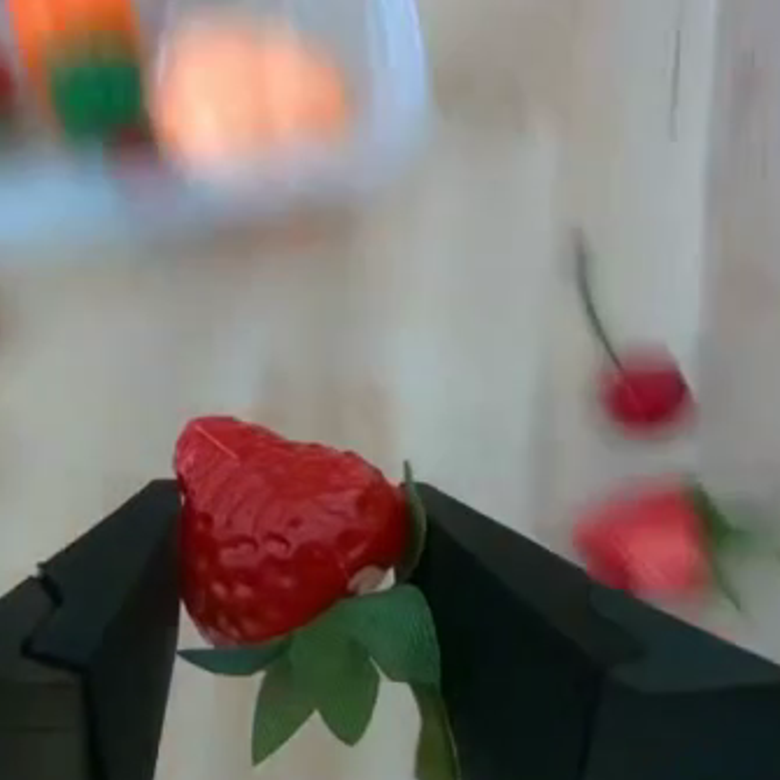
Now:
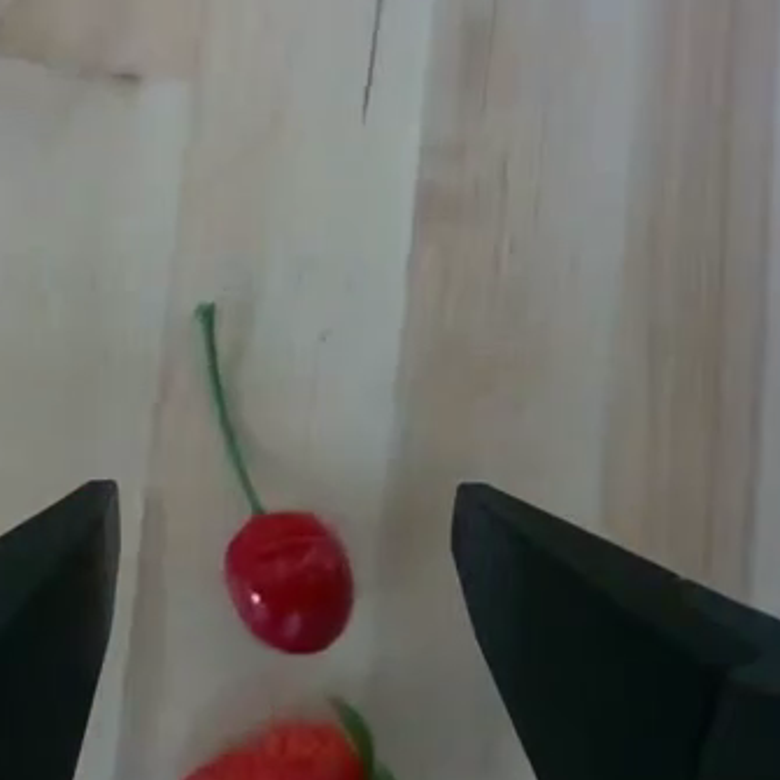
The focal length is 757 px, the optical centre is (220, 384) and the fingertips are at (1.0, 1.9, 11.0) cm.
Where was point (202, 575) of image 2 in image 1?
[579, 402]
